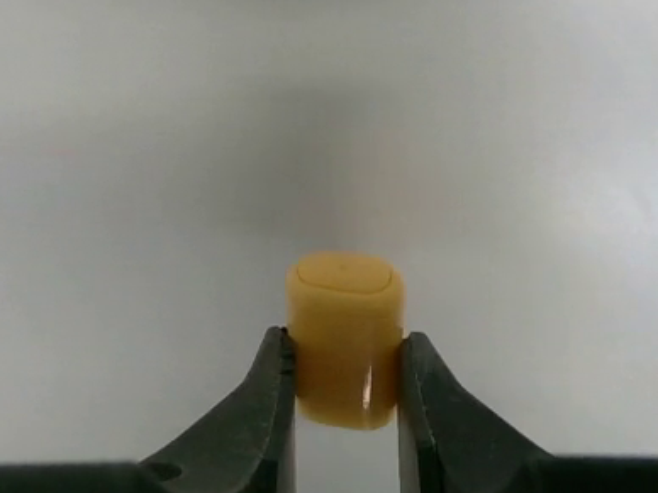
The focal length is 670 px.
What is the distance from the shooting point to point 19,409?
0.220m

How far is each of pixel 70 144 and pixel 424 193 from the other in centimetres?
9.1

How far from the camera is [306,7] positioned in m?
0.148

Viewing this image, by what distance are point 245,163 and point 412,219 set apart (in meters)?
0.044

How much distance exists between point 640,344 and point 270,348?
0.338 ft

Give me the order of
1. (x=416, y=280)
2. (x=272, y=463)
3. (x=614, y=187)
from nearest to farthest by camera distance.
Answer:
(x=272, y=463)
(x=614, y=187)
(x=416, y=280)

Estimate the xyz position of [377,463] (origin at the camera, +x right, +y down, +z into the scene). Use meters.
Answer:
(0.015, 0.067, 0.205)

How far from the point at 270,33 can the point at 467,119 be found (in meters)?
0.049

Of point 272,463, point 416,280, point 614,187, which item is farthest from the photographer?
point 416,280

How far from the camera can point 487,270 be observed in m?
0.170

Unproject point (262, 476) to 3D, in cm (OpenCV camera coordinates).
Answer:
(-0.8, 2.8, 8.2)

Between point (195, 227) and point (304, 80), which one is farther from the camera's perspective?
point (195, 227)

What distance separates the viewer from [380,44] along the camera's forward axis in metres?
0.149

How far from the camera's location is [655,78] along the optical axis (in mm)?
142

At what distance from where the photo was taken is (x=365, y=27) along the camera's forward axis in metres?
0.148

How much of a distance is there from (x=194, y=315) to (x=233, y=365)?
0.063ft

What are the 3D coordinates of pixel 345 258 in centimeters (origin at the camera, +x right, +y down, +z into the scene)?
(0.3, 0.2, 13.6)

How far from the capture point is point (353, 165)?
163 millimetres

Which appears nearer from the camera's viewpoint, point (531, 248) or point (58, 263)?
point (531, 248)

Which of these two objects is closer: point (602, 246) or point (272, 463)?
point (272, 463)

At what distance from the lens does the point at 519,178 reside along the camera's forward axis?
0.517 ft

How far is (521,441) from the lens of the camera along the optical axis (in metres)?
0.085

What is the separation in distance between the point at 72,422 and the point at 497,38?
175 millimetres
